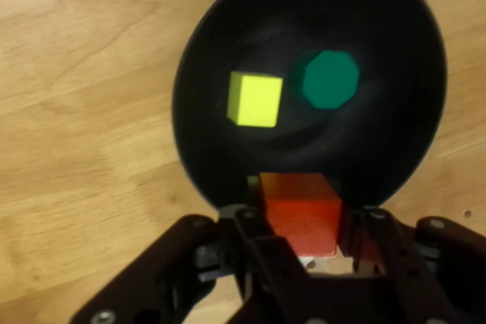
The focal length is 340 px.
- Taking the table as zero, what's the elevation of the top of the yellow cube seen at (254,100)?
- 3.2 cm
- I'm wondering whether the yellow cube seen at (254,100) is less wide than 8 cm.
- Yes
